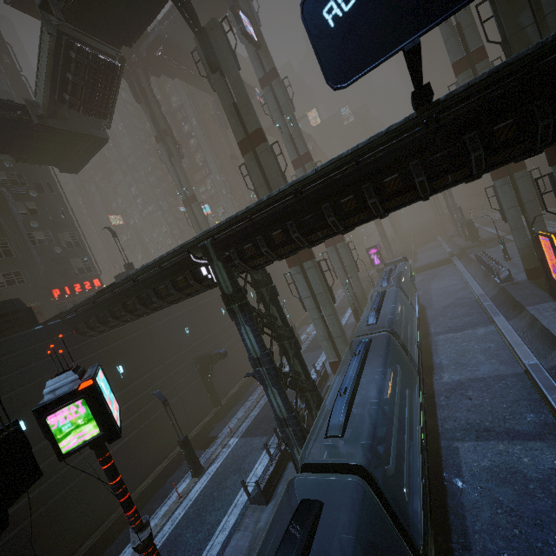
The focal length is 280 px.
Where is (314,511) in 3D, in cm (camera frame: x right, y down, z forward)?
(76, 492, 586)

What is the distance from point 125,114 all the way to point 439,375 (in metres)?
76.3

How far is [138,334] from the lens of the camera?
21.2 m

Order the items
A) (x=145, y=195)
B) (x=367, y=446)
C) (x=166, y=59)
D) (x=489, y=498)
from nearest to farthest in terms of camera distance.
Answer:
(x=367, y=446), (x=489, y=498), (x=166, y=59), (x=145, y=195)

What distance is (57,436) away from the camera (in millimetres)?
5777

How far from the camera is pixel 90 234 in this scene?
7781 cm

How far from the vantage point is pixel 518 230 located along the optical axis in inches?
913

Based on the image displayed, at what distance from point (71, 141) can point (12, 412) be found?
2118 cm

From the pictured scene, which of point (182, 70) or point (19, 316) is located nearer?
point (19, 316)

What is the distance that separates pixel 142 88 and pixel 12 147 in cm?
1955

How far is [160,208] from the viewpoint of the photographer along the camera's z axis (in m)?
61.6

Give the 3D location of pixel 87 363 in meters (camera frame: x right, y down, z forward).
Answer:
(-12.22, 5.48, 17.81)

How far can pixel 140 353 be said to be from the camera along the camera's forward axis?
2111 centimetres

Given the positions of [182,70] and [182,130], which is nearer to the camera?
[182,70]

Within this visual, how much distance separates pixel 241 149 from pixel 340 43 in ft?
52.9

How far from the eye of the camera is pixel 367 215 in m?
8.81

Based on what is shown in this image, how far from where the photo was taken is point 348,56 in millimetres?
5645

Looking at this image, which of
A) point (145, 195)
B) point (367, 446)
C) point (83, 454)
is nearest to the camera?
point (367, 446)

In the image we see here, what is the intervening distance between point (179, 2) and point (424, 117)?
2031cm

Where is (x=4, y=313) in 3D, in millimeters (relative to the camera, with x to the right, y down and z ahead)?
(-15449, 1989, 15719)

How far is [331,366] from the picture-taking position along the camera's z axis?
2172 cm

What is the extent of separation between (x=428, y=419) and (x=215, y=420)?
15782 millimetres

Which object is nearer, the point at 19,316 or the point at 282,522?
the point at 282,522
